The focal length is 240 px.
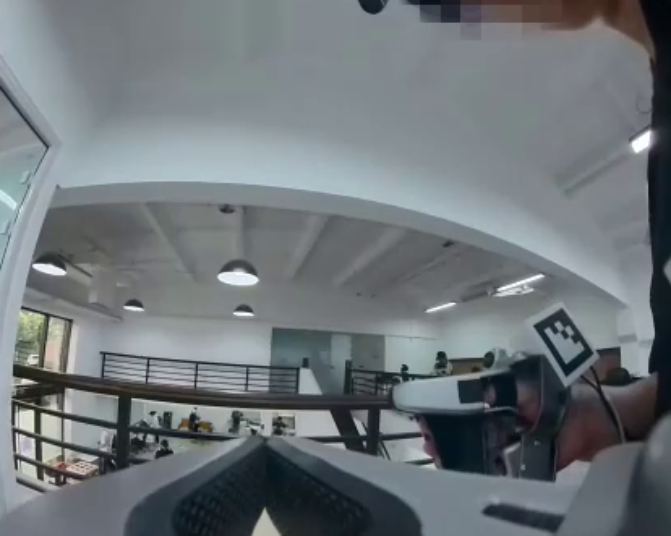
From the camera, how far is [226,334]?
6.01 m

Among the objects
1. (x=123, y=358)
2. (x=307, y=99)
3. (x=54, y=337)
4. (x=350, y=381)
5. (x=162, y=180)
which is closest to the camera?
(x=162, y=180)

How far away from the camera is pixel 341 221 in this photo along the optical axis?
4601 millimetres

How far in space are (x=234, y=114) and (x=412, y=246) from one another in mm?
4400

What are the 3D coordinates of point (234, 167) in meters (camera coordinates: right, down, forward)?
(-0.566, -0.622, 1.362)

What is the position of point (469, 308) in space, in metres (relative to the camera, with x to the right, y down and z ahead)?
(4.333, 1.140, 7.777)

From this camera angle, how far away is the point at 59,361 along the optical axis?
2953mm

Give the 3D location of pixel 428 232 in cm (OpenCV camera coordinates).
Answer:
(71.6, -28.2, 195.3)

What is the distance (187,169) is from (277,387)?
628.9 centimetres

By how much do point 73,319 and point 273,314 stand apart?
17.298 ft

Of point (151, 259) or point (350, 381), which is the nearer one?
point (151, 259)

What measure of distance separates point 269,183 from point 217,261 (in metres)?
4.64

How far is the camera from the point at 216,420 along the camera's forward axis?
5.92 meters

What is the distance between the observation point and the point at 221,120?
4.880 ft

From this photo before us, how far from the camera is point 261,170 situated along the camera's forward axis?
4.633ft

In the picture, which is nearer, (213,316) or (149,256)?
(149,256)

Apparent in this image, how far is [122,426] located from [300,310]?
20.697 ft

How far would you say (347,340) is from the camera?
744.0cm

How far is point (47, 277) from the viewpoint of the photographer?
8.076ft

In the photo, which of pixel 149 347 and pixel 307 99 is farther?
pixel 149 347

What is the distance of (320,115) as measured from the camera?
5.835 feet

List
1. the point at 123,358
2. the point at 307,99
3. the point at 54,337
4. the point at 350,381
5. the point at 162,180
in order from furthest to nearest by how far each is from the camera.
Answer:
1. the point at 350,381
2. the point at 123,358
3. the point at 54,337
4. the point at 307,99
5. the point at 162,180

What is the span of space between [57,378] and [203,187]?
1.36m
